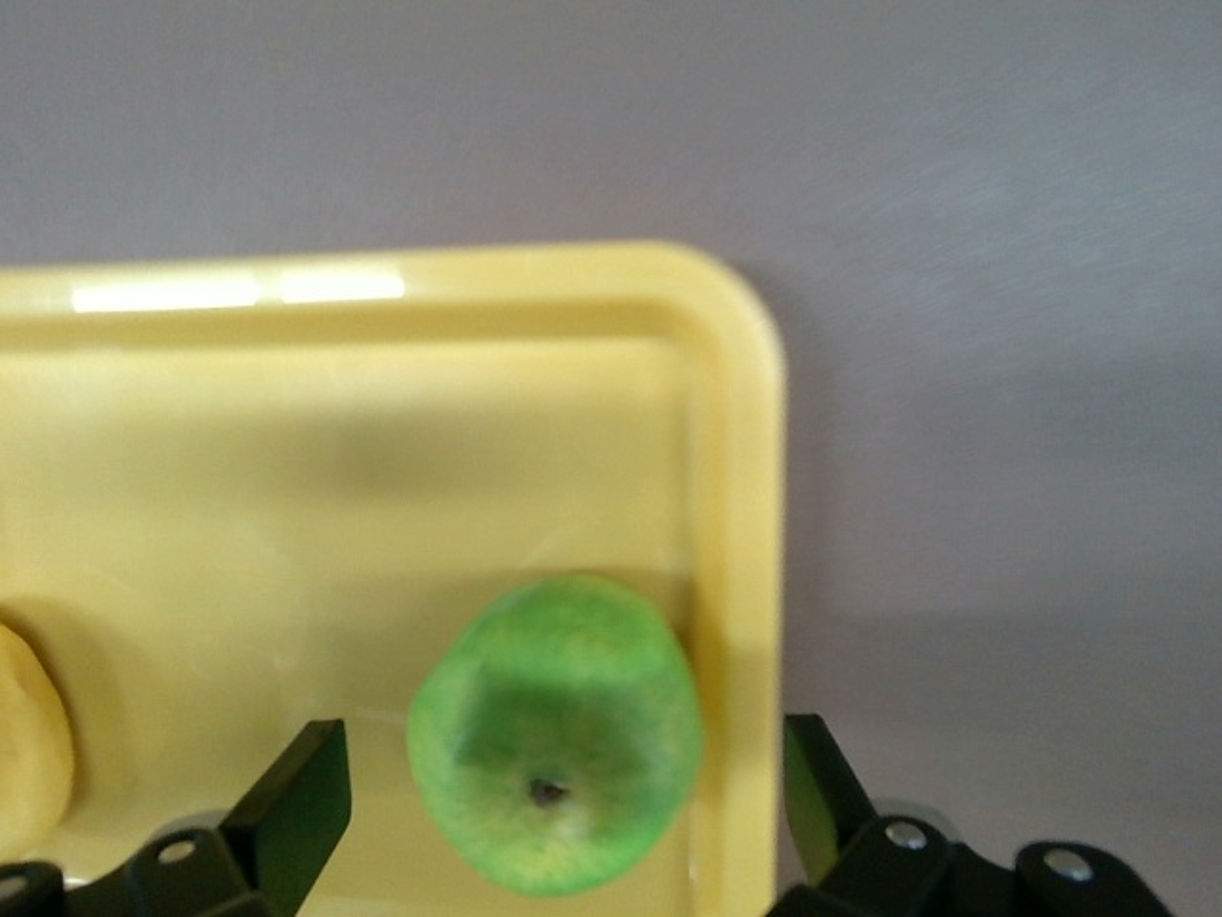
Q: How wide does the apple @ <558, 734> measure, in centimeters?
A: Around 7.5 cm across.
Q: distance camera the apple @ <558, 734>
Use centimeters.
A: Depth: 16.8 cm.
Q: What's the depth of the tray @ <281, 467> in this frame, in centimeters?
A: About 24.2 cm from the camera.
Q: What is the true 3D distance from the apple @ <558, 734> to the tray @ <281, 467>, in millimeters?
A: My estimate is 136 mm.
